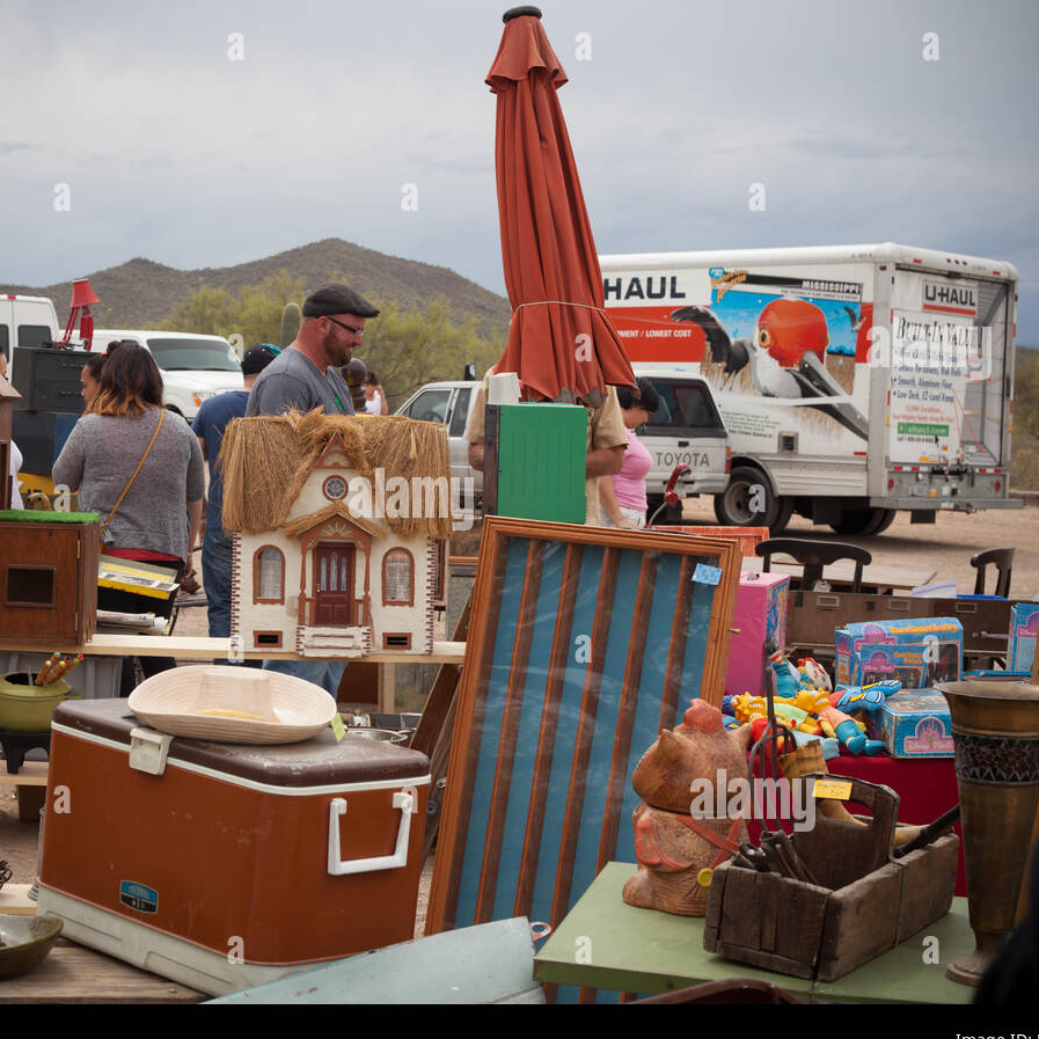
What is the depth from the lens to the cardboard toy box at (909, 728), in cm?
384.0
